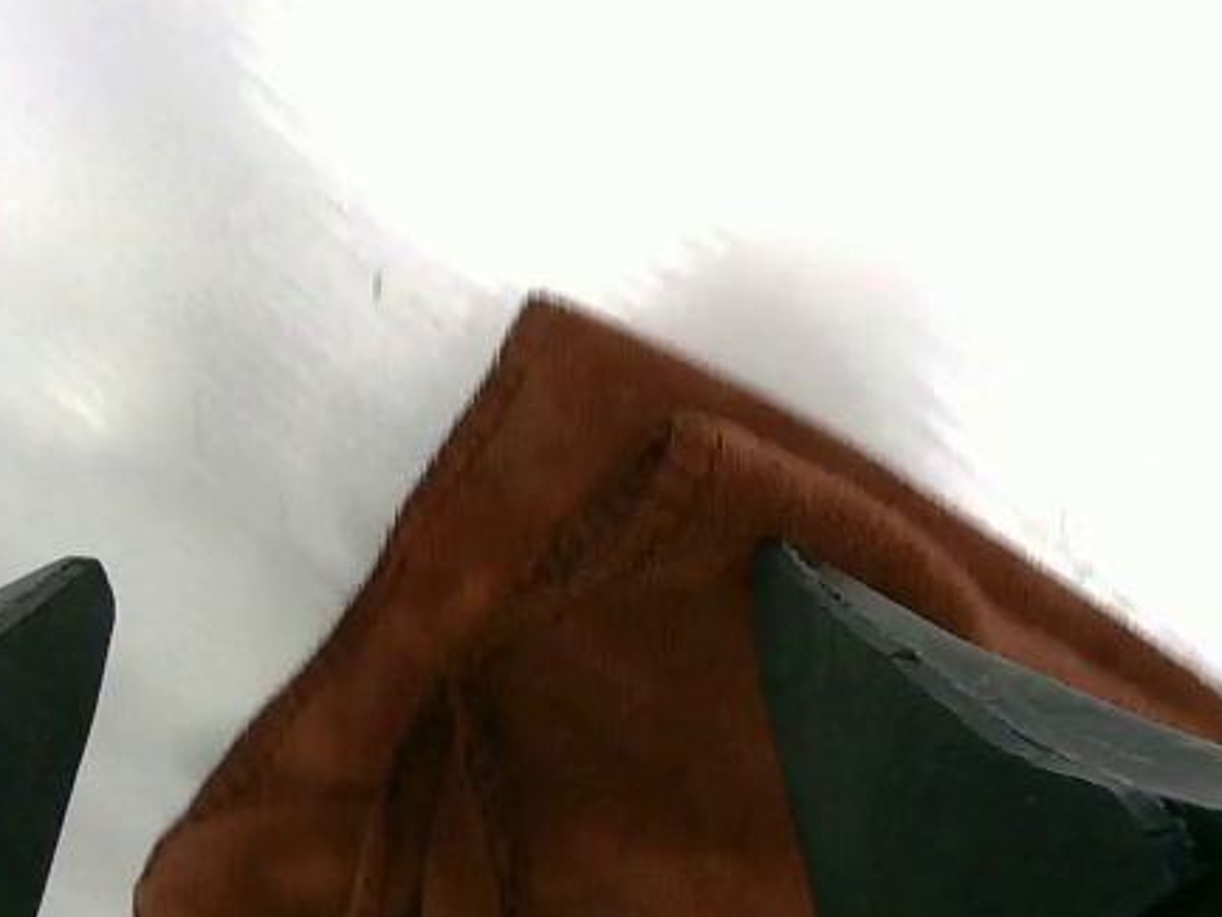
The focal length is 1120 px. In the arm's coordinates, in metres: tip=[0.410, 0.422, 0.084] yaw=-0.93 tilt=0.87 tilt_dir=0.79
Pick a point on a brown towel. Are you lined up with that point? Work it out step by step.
Brown towel: at (489, 861)
Spot straight below the gripper: (463, 552)
Offset right in the picture ≈ 0.003 m
Offset up in the picture ≈ -0.050 m
Picture right, in the arm's axes = (cos(yaw), sin(yaw)) = (cos(-0.93), sin(-0.93)) = (0.598, -0.802)
Picture up, in the arm's axes = (-sin(yaw), cos(yaw)) = (0.802, 0.598)
Move = offset right * picture right + offset up * picture up = 0.003 * (0.598, -0.802) + (-0.050) * (0.802, 0.598) = (-0.038, -0.032) m
Goal = tip + move = (0.410, 0.422) + (-0.038, -0.032) = (0.372, 0.390) m
Distance to move = sqrt((-0.038)^2 + (-0.032)^2) = 0.050 m
Lined up (within 0.02 m)? 0.050 >= 0.02, so no
